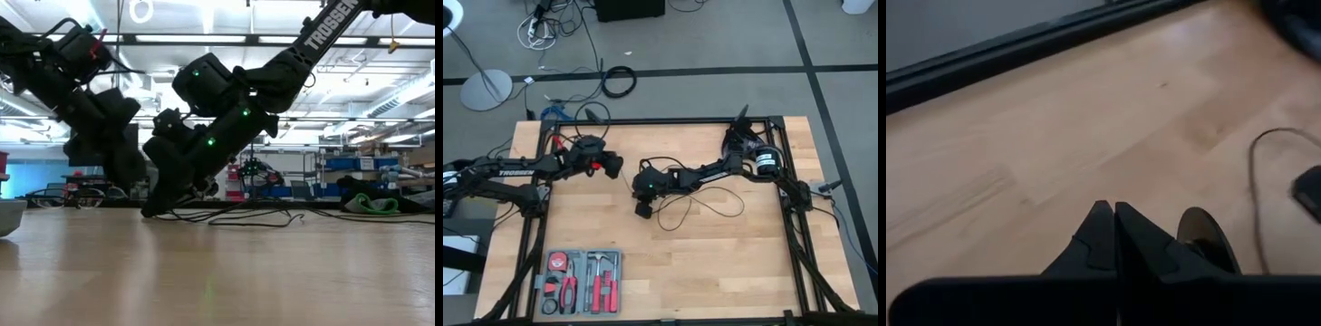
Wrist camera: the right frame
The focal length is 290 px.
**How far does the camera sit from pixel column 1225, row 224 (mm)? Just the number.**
225

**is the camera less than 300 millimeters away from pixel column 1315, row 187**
yes

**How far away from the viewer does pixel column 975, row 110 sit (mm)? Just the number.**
233

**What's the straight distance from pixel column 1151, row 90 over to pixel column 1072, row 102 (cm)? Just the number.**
8.2

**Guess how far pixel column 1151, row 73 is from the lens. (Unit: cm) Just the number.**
30.8

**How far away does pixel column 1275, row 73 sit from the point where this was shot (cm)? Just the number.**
35.6

